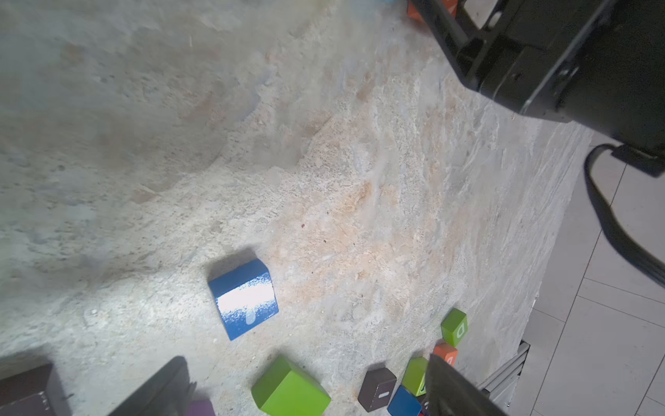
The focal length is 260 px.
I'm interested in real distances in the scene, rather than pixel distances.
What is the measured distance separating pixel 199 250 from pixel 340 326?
0.127m

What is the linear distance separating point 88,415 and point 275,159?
0.142 metres

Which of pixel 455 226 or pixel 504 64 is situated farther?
pixel 455 226

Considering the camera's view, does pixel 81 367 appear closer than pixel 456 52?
Yes

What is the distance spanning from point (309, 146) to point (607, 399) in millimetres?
781

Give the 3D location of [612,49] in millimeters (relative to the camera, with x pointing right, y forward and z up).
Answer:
(112, 118, 60)

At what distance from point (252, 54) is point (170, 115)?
0.148 ft

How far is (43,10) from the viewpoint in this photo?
0.076 m

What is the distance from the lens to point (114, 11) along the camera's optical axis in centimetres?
8.6

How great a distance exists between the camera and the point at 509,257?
0.401 m

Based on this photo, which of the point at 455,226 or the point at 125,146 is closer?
the point at 125,146

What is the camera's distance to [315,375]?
0.197 metres

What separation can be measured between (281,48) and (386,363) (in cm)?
26.6

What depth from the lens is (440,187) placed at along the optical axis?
9.57 inches

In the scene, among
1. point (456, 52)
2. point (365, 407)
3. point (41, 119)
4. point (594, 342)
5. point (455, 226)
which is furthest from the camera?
point (594, 342)

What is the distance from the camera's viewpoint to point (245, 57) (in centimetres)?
11.6

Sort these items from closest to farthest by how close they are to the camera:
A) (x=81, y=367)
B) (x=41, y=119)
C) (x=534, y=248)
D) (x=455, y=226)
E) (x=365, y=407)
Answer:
(x=41, y=119) < (x=81, y=367) < (x=365, y=407) < (x=455, y=226) < (x=534, y=248)

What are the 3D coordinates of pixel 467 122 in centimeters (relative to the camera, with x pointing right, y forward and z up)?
(11.8, 24.4, 7.0)

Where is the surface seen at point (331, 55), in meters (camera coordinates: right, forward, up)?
(-0.001, 0.143, 0.077)

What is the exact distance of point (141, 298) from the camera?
0.110m

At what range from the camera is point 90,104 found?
0.284 feet

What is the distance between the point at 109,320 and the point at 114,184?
0.056m

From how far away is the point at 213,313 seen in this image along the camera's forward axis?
13.3cm
